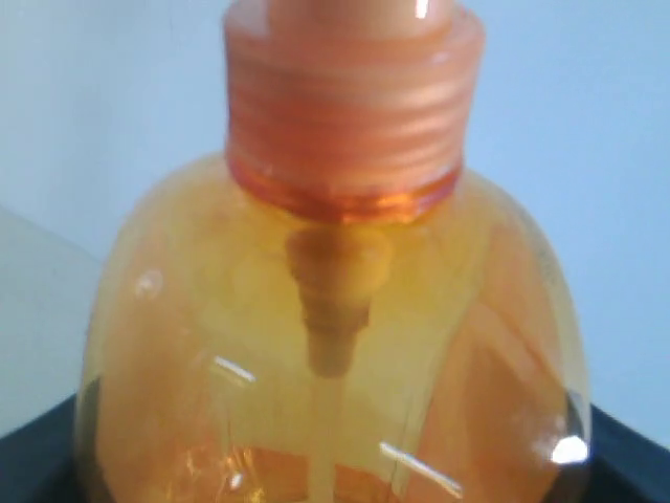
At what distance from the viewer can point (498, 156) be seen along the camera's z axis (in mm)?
425

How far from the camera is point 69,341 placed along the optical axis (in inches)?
19.08

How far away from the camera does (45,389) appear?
43.5cm

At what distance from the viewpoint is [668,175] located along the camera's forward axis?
1.303ft

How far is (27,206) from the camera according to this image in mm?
452
